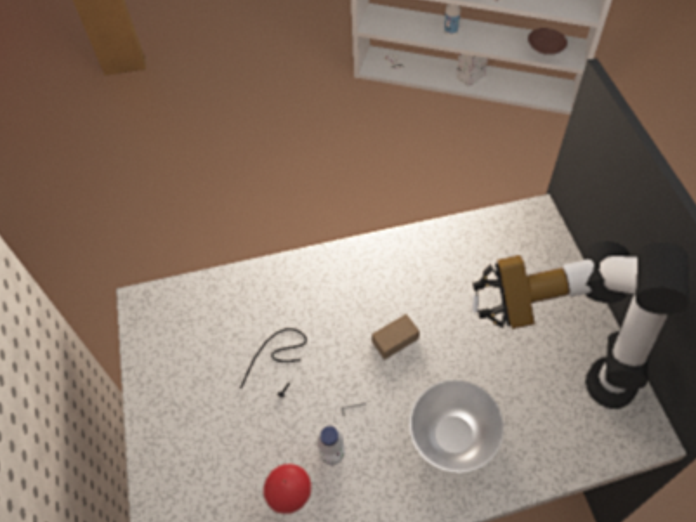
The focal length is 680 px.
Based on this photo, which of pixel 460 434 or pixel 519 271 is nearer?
pixel 519 271

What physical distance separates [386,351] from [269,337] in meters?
0.23

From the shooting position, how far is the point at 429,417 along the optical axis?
123.6 cm

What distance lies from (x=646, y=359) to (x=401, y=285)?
49.7cm

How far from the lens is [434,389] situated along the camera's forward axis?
1.23 meters

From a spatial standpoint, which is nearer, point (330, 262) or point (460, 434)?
point (460, 434)

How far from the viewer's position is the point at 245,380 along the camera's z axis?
4.275 feet

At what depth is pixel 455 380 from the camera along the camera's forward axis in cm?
122.6

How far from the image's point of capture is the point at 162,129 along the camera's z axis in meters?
2.51

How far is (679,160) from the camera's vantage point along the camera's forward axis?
7.692 ft

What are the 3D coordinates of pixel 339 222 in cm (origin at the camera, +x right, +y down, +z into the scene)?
(-2.7, -12.5, 224.9)

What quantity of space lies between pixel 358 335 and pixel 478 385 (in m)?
0.26

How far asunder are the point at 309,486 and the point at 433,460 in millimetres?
209

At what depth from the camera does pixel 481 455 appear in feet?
3.88

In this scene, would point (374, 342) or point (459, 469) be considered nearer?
point (459, 469)

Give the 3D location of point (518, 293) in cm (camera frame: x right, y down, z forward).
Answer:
(28.2, 5.6, 111.8)

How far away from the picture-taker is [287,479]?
1.13m
